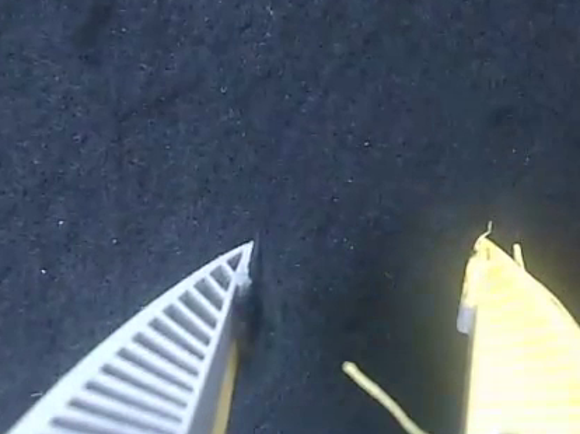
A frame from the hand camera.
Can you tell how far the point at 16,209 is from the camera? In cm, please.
Maybe 17.6 centimetres.
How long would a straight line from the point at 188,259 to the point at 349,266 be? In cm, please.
Estimated: 4.4 centimetres.
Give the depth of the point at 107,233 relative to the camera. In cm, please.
Approximately 17.6 centimetres.
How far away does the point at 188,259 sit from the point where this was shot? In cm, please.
I'd estimate 17.6 centimetres.
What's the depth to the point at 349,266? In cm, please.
I'd estimate 17.7 centimetres.
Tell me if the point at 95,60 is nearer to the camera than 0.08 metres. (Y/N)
N.
